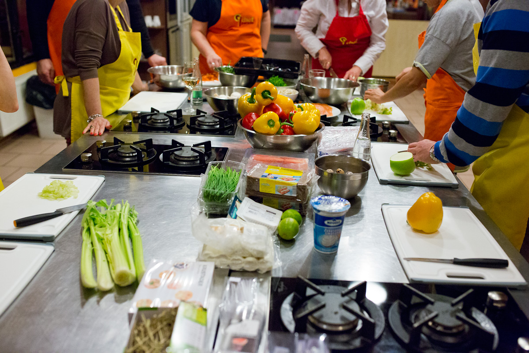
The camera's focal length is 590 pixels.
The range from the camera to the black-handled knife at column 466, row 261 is 1.41 m.
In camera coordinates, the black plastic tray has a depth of 2.78 m.
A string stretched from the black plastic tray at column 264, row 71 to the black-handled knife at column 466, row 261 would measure 1.61 m.
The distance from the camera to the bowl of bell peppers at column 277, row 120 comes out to 1.89 m.
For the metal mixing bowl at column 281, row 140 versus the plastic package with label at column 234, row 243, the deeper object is the metal mixing bowl.
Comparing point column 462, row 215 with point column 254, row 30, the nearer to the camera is point column 462, row 215.
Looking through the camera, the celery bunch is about 1.39 m away.
